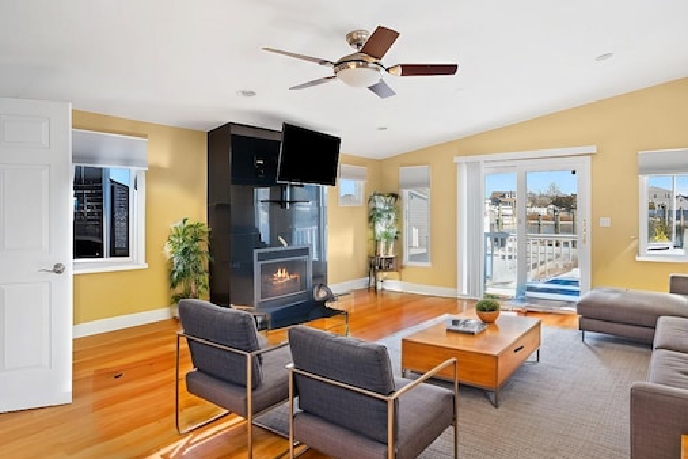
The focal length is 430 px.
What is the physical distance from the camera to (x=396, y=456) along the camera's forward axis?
1.79 metres

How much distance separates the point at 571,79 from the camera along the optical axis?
4.85 metres

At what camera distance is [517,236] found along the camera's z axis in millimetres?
6515

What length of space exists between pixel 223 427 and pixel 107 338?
8.71 ft

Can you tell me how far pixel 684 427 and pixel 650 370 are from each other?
3.81ft

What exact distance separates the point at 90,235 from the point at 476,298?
547 centimetres

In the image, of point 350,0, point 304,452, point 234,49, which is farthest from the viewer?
point 234,49

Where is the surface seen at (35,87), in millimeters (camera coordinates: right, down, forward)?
(-2704, -1250, 4018)

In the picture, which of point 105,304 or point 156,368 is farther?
point 105,304

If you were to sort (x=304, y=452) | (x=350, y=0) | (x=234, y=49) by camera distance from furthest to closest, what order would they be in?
(x=234, y=49), (x=350, y=0), (x=304, y=452)

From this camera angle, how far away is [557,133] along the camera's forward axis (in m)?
6.08

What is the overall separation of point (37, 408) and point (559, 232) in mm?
6287

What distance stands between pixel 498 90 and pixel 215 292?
4.31 meters

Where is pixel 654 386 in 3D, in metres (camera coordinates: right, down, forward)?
(1.36, 0.69, 1.77)

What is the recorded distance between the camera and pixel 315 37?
11.3 feet

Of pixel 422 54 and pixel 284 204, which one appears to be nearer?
pixel 422 54

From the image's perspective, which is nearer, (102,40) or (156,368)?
(102,40)

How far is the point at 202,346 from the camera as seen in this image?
263cm

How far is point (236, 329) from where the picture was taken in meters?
2.36

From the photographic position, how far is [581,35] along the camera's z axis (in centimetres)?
374

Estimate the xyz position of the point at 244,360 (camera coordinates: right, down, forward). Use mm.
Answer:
(-534, 717, 2376)

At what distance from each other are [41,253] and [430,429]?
2.98 meters

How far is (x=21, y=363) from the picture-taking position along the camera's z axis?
320cm
